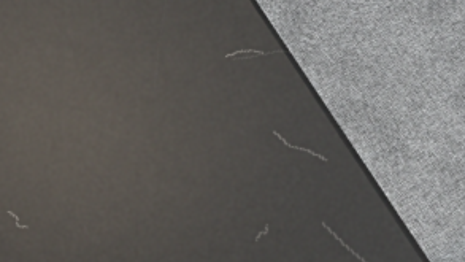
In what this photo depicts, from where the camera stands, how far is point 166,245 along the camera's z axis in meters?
0.16

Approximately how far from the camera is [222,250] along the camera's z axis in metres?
0.16

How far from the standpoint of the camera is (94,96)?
18.4 cm

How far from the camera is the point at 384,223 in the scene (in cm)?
15.5

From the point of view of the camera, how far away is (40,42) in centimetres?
19.4

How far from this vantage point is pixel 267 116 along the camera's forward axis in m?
0.17
